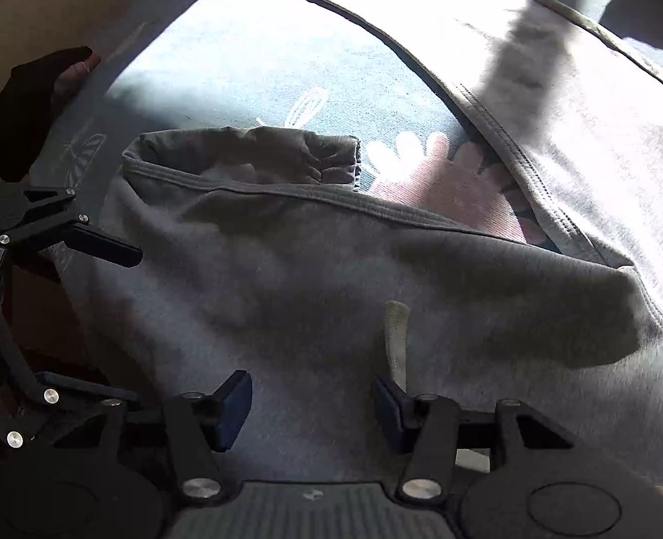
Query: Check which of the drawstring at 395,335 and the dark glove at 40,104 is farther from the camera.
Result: It's the dark glove.
